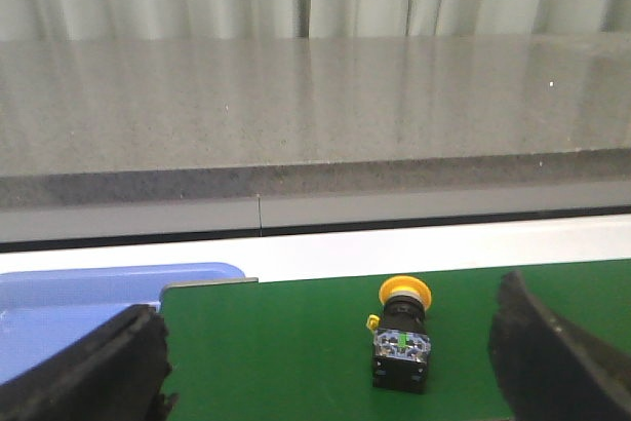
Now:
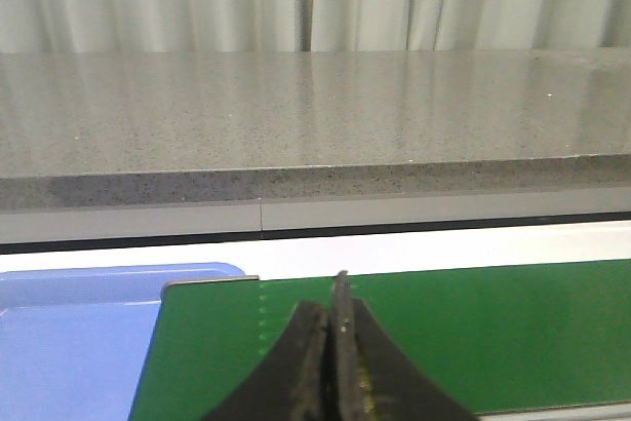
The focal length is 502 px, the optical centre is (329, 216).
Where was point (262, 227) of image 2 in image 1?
[261, 224]
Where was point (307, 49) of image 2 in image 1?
[305, 35]
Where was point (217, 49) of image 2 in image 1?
[213, 36]
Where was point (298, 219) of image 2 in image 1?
[297, 215]
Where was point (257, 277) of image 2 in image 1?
[256, 280]
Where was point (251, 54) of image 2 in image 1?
[249, 41]
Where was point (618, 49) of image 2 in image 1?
[620, 34]
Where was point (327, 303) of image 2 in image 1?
[327, 307]
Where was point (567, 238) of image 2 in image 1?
[567, 233]
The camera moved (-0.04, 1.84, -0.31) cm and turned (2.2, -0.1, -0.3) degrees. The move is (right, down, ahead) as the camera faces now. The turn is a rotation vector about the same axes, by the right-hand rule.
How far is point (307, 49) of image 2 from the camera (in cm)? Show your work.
In image 1: (305, 35)
Lens distortion: small
Without the rotation = (305, 35) rotated by (-2.2, 0.1, 0.3) degrees = (307, 56)
Shift in y = 56 − 49 = 7 px, too small to triangulate
Depth ≈ 113.3 cm
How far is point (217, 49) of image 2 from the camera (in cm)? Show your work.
In image 1: (213, 36)
Lens distortion: small
Without the rotation = (213, 36) rotated by (-2.2, 0.1, 0.3) degrees = (216, 57)
Shift in y = 57 − 49 = 8 px, too small to triangulate
Depth ≈ 111.1 cm
